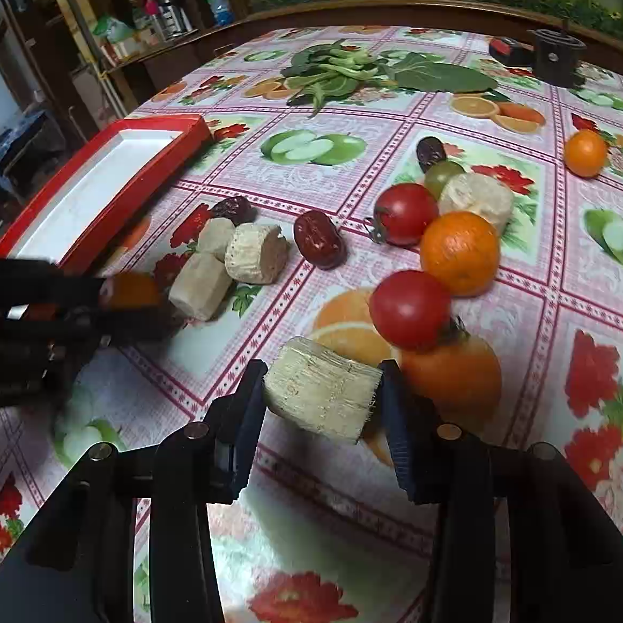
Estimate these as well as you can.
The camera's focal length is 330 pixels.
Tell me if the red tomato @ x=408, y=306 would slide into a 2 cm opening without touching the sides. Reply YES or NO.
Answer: NO
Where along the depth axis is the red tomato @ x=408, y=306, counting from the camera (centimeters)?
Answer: The depth is 11.7 cm.
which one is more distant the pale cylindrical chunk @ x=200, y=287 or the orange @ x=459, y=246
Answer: The pale cylindrical chunk is further.
